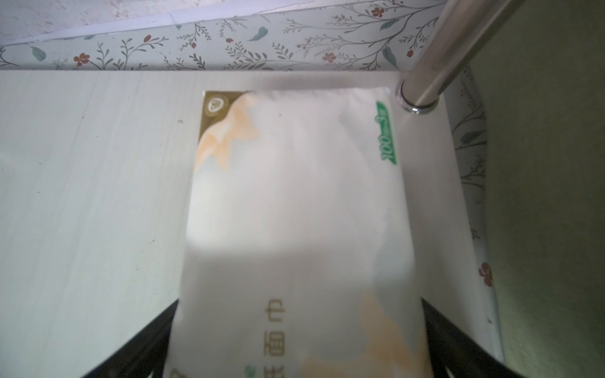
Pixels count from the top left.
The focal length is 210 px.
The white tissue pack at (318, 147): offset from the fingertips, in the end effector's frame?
Right 0.7 cm, then up 6.3 cm, then forward 1.8 cm.
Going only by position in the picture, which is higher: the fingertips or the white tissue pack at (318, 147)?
The white tissue pack at (318, 147).
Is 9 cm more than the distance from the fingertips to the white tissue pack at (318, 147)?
Yes.
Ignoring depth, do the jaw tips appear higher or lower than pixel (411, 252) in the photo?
Lower.
